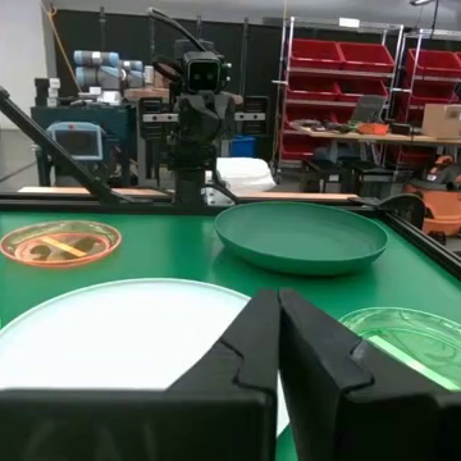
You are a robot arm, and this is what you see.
Input: What is the up/down distance the TCP must travel in the tool frame to align with the translucent green plate at [443, 350]? [centimeters]
Output: Move 19.1cm down.
Input: the depth at the translucent green plate at [443, 350]? [centimeters]
Output: 39.8cm or so.
Input: Should the end effector go left or right so it's aligned with the translucent green plate at [443, 350]?
Output: For the translucent green plate at [443, 350], it's right.
